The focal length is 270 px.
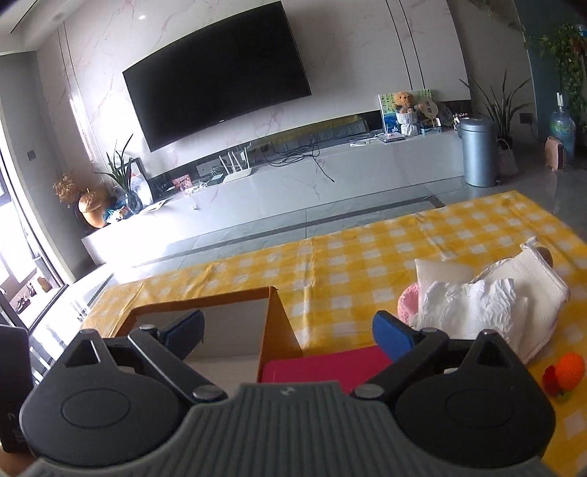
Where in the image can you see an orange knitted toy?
[568,371]

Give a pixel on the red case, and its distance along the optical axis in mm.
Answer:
(323, 367), 182 mm

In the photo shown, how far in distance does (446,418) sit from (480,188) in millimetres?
1742

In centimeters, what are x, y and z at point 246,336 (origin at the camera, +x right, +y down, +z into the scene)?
(-5.3, 10.9, 32.4)

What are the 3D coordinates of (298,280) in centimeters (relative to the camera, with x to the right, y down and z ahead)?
(1.5, 5.5, 45.7)

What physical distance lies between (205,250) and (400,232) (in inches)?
53.14

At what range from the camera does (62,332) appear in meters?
1.321

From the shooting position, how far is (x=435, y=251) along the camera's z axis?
1.358 ft

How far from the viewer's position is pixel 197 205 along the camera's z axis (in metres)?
1.746

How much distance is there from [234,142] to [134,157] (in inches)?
32.75

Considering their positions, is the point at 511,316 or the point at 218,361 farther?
the point at 218,361

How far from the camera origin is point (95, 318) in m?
0.544

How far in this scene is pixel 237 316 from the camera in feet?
0.997

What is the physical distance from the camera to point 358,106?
5.184 feet

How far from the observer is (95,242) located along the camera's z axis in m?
1.941

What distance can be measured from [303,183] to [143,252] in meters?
1.348

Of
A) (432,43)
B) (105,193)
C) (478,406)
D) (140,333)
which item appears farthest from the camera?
(105,193)

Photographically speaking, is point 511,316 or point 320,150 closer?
point 511,316

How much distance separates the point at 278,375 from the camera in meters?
0.186
